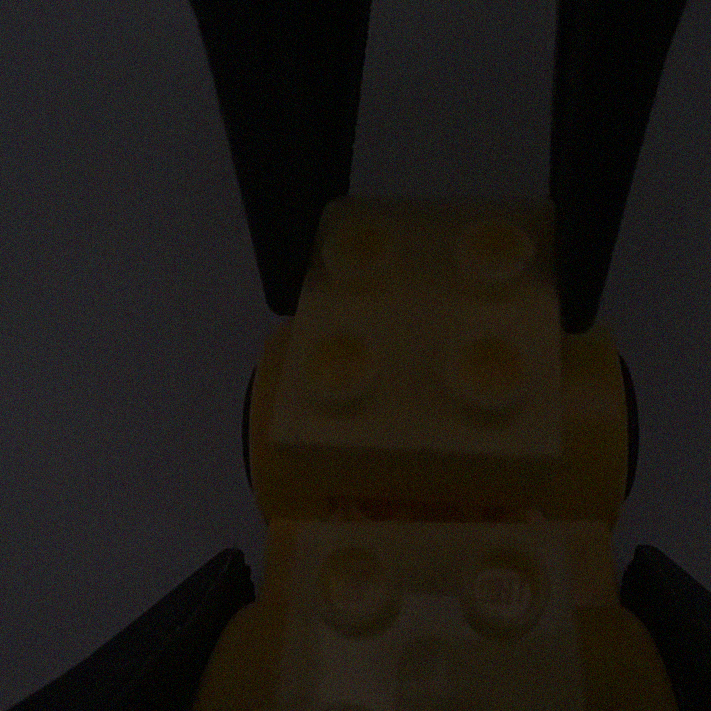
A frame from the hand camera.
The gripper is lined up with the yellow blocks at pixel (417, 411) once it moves 0.1 centimeters left and 4.0 centimeters up.
